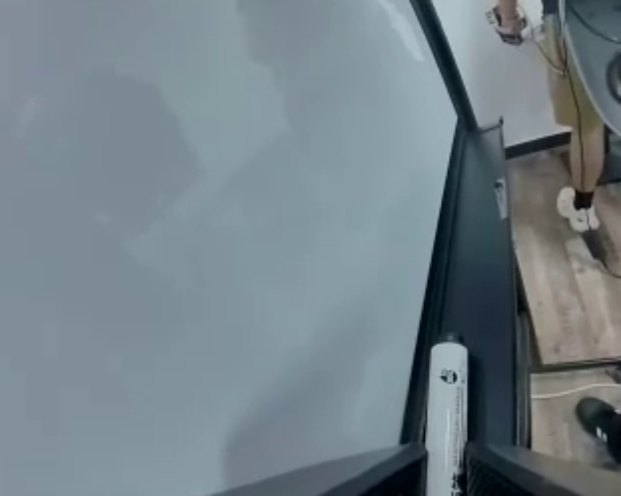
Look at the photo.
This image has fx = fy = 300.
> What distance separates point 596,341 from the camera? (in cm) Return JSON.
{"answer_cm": 54.2}
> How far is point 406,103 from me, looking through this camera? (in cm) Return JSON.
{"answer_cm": 19.9}
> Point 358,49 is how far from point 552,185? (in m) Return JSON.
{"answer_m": 1.367}
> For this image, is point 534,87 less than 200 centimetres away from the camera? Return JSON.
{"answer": true}
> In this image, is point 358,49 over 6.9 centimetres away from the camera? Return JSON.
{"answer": true}
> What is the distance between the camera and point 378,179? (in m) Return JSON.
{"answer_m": 0.152}
